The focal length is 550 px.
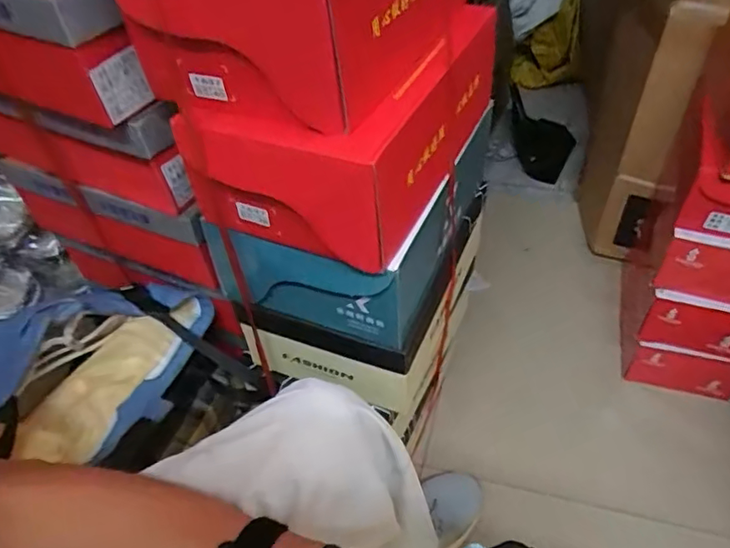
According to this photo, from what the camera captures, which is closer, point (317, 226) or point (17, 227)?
point (317, 226)

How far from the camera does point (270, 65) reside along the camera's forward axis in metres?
0.415

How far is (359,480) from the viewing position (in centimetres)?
40.0

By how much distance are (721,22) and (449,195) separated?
0.670 meters

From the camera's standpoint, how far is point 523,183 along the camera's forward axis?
5.086 ft

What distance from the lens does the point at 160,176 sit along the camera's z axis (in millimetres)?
567

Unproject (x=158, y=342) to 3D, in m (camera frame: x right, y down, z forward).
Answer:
(-0.232, 0.079, 0.634)

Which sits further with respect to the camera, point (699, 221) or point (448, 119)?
point (699, 221)

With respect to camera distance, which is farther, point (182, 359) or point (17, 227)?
point (17, 227)

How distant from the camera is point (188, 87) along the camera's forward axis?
0.458 meters

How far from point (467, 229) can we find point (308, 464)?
16.17 inches

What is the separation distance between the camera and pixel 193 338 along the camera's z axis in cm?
66.2

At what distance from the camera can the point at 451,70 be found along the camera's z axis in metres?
0.504

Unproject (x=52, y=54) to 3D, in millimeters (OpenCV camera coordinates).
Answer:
(-257, -181, 473)

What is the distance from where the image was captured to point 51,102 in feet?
1.721

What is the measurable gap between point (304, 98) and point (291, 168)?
0.223ft

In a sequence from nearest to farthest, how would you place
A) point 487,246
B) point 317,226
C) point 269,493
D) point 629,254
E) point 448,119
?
point 269,493 → point 317,226 → point 448,119 → point 629,254 → point 487,246

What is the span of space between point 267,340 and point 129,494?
0.313m

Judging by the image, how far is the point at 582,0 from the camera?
1558mm

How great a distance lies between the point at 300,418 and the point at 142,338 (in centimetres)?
30.4

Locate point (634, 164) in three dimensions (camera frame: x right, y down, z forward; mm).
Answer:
(554, -224, 1112)

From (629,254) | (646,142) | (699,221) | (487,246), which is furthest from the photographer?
(487,246)

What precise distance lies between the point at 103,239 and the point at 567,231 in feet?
3.260
